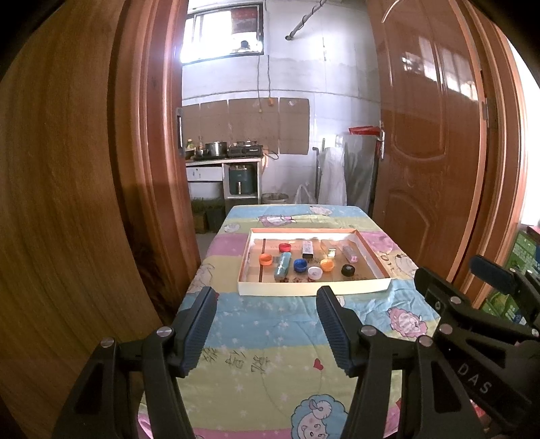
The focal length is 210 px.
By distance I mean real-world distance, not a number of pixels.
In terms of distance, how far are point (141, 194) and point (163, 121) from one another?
12.8 cm

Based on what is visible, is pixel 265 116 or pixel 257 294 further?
pixel 265 116

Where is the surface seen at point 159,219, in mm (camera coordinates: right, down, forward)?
(-178, -27, 307)

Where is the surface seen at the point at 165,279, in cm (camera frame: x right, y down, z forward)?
(-18.3, 7.8, 33.4)

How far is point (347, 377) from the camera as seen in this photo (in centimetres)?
21.6

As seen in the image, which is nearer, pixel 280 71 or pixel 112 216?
pixel 112 216

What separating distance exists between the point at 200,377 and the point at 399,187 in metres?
1.131

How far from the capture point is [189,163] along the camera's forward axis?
1.717 m

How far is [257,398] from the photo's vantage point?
0.198 m

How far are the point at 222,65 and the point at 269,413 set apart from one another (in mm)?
2688

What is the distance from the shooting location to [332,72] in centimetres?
172.2

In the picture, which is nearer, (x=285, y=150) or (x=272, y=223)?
(x=272, y=223)

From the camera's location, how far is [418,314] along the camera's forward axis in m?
0.293

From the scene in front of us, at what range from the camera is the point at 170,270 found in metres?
0.346

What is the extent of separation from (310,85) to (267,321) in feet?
7.842

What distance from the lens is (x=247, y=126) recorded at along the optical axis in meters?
2.049

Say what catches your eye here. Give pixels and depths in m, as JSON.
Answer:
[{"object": "black cap", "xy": [348, 269], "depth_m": 0.413}, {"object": "shallow cardboard tray", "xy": [304, 289], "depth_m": 0.361}, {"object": "white cap", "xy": [314, 272], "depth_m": 0.424}, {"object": "teal tube", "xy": [282, 266], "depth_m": 0.434}, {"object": "orange cap", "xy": [266, 259], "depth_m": 0.461}]

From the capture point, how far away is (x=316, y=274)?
41.7cm
